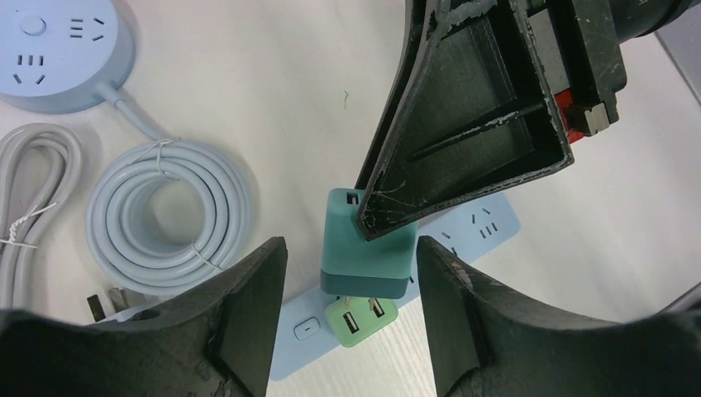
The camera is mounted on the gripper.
To stack the pale blue power strip @ (473,227) on top of the teal plug @ (366,266), which way across the picture must the pale blue power strip @ (473,227) be moved, left or right?

left

Suppose a caption reads 'the pale blue power strip @ (473,227) appears on the right side of the teal plug @ (366,266)'. Is the caption correct?

yes

If the camera's near clipping plane were pushed steadily outward, which of the pale blue power strip @ (473,227) or the teal plug @ (366,266) would get clipped first?

the teal plug

